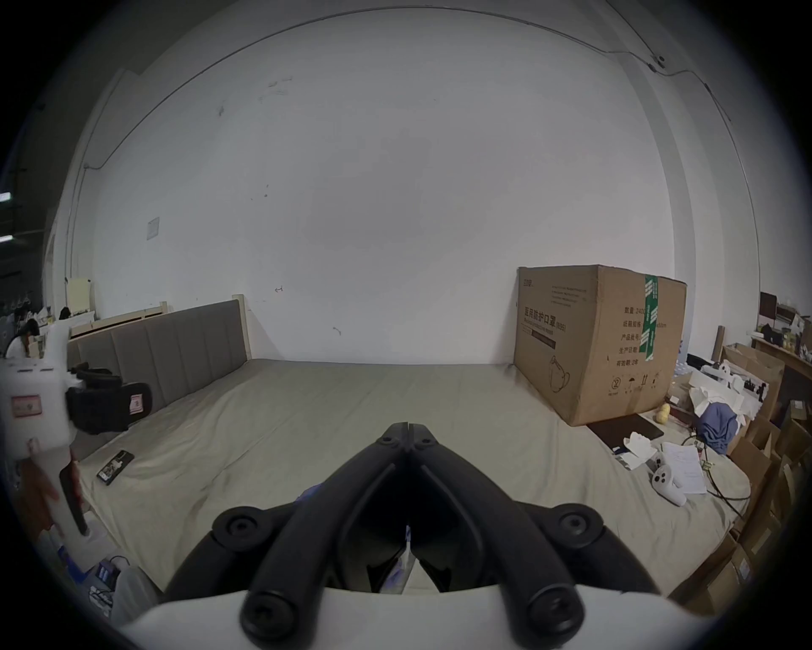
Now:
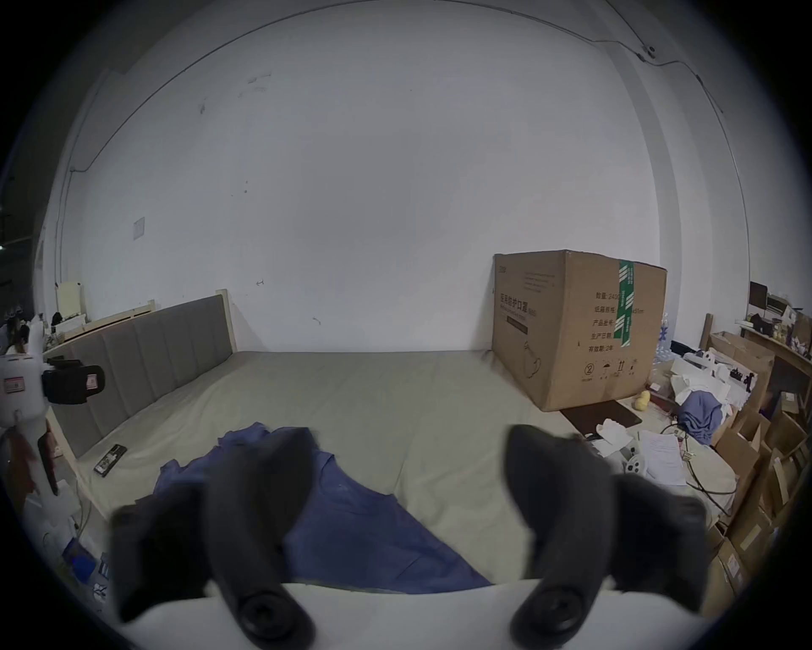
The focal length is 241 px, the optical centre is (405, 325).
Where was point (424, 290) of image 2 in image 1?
[448, 302]
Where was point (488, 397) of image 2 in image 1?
[517, 412]
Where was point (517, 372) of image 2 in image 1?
[542, 386]
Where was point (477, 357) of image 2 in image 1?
[500, 371]
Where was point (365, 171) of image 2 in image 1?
[390, 180]
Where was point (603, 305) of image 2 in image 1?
[631, 319]
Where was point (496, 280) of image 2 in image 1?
[520, 293]
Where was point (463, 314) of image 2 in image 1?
[486, 327]
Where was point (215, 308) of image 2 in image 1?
[230, 313]
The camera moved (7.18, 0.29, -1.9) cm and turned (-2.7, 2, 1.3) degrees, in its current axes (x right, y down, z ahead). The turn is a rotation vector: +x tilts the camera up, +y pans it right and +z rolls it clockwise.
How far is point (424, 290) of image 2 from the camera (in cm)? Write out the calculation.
In image 1: (448, 302)
Lens distortion: small
With the camera's turn undone = (448, 302) rotated by (2.7, -2, -1.3) degrees = (439, 290)
Shift in x = 439 − 424 = 15 px
Pixels from centre = 439 − 405 = 34 px
Depth = (focal length × move right − pixels from centre × move ahead) ÷ shift = (241 × 7.18 − 34 × (-1.9)) ÷ 15 = (1730.38 − (-64.6)) ÷ 15 = 1794.98 ÷ 15 = 119.7 cm
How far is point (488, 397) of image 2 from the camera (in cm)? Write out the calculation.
In image 1: (517, 412)
Lens distortion: too large to triangulate
Estimated depth ≈ 76.4 cm
